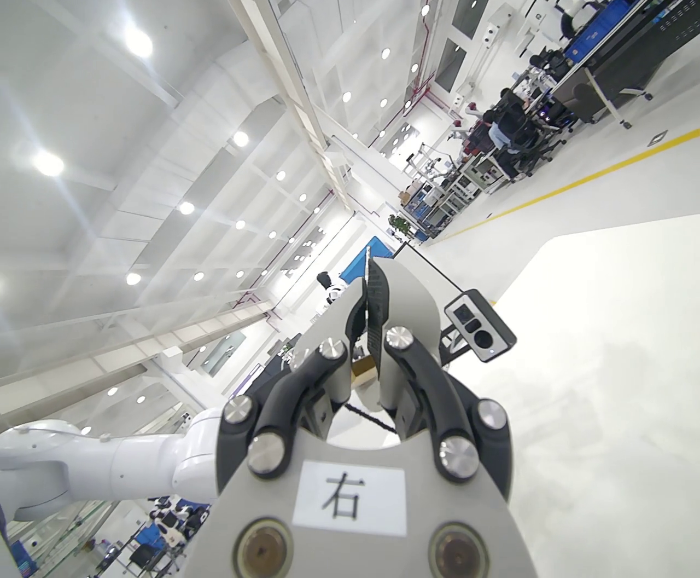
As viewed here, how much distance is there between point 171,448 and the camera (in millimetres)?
413

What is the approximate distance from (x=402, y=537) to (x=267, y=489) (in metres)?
0.031

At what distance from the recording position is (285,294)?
7.261 metres

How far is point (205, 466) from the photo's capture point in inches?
14.83

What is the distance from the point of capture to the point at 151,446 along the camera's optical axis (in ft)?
1.352

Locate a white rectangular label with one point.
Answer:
[350,495]

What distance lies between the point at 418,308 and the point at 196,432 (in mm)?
496

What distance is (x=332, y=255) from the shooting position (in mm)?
6991

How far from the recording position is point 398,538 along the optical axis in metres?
0.050

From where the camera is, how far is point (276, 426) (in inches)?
2.68

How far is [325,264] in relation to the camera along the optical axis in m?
6.981

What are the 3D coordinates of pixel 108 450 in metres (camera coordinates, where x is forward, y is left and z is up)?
(0.396, 0.407, -0.303)

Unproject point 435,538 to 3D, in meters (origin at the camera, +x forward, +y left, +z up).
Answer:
(0.050, -0.018, -0.056)
